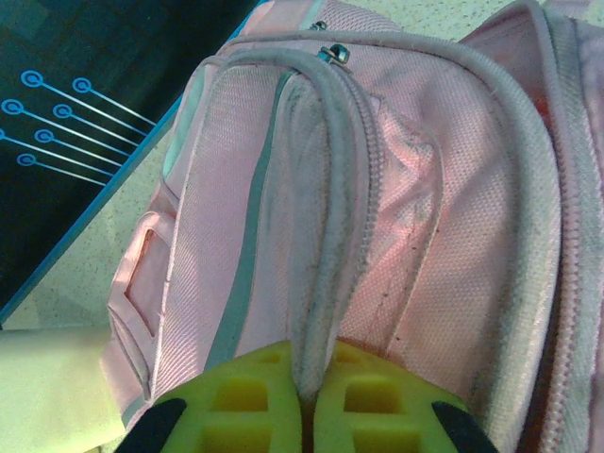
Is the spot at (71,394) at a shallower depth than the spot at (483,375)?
nope

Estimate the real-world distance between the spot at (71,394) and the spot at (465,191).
39.0 cm

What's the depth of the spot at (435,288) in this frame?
8.9 cm

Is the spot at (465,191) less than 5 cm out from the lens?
nope

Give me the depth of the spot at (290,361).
7.7 cm

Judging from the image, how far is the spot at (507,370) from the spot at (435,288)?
2.3 cm

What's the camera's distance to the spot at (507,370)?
7.4 cm

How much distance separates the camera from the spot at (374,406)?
6.9 cm

